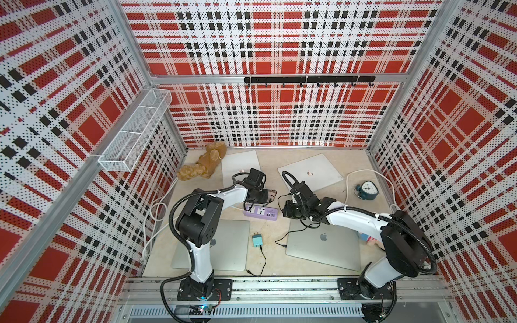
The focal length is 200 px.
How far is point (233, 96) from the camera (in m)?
1.010
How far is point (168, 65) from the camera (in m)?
0.877
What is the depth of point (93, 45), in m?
0.639
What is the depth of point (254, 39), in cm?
80.5
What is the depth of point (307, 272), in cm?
79.9
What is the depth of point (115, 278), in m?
0.718
